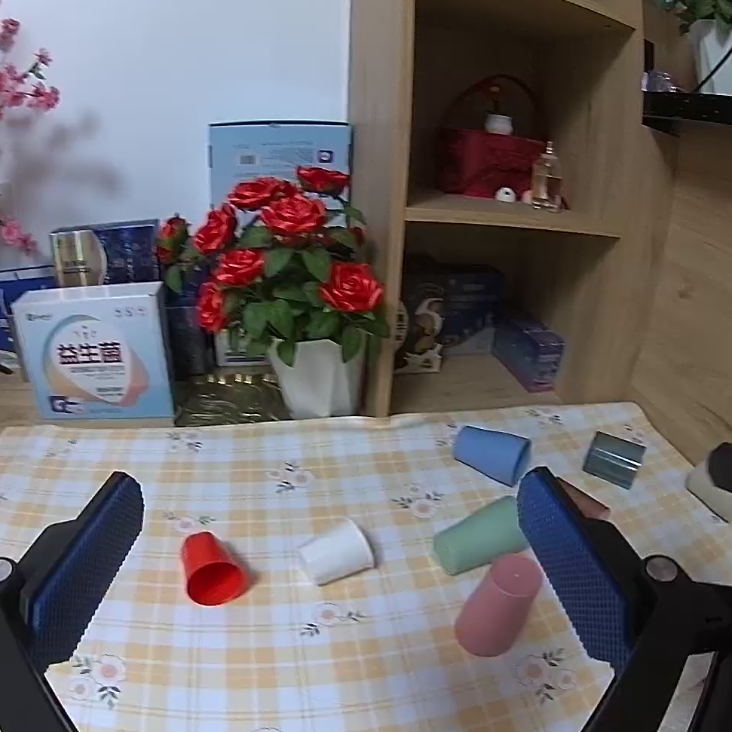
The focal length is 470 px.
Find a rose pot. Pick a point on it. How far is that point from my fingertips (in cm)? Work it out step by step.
Where the fingertips would meet: at (326, 461), depth ≈ 13.1 cm
Rose pot: at (320, 384), depth ≈ 72.2 cm
Forward = object depth - fingertip depth = 72.2 - 13.1 = 59.1 cm
Right of the fingertips ≈ -1.1 cm
Down from the fingertips ≈ 3.5 cm
Distance = √(forward² + right² + down²) = √(59.1² + (-1.1)² + 3.5²) = 59.2 cm
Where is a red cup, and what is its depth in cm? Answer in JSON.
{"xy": [215, 578], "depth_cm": 45.6}
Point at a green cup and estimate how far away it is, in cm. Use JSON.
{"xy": [487, 534], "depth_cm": 46.8}
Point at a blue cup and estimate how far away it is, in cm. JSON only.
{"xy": [500, 456], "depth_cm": 60.3}
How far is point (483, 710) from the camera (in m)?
0.32
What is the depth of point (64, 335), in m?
0.70
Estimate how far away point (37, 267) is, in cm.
90.0
